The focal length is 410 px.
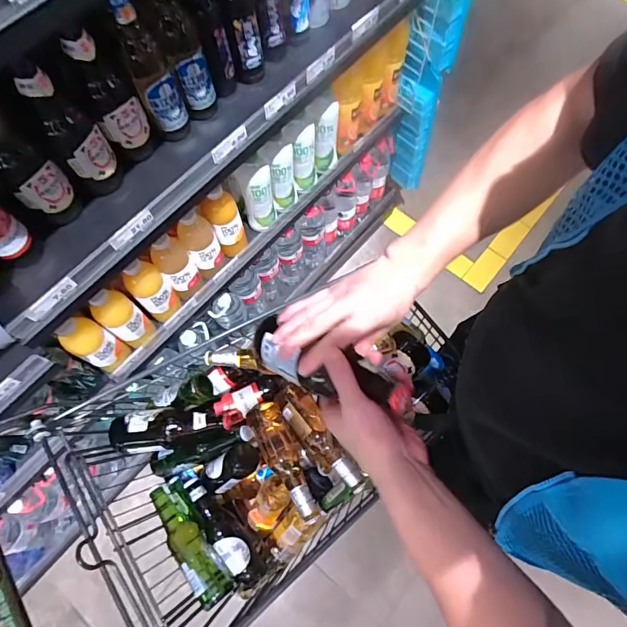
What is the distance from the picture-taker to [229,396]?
2.577ft

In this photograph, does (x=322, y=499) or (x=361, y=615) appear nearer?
(x=322, y=499)

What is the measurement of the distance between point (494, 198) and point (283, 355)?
28.3cm

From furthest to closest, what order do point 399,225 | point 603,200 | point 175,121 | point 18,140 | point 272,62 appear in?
point 399,225 > point 272,62 > point 175,121 > point 18,140 > point 603,200

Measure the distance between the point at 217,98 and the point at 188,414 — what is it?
2.048 feet

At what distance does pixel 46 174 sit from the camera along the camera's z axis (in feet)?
2.26

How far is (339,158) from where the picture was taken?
122.1 cm

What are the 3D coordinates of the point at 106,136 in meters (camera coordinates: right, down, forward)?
(-0.364, -0.308, 0.744)

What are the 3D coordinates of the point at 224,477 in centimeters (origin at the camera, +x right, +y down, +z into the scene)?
(-15.9, 29.3, 72.5)

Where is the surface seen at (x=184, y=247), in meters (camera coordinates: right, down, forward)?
(-0.292, -0.147, 0.946)

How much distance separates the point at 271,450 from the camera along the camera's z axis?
2.440 feet

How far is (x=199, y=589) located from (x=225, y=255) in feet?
2.48

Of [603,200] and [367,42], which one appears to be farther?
[367,42]

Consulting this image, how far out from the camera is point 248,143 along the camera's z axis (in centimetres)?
84.5

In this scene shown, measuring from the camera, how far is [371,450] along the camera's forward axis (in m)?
0.37

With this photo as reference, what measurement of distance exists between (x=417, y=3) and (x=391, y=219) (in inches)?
31.73

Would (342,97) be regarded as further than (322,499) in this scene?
Yes

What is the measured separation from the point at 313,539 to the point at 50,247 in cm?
68.9

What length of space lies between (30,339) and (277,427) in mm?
451

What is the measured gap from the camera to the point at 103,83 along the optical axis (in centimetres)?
69.8

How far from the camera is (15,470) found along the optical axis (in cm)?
94.0

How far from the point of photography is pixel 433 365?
2.828 feet

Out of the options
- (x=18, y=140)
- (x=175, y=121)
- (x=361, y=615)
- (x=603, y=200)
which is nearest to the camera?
(x=603, y=200)
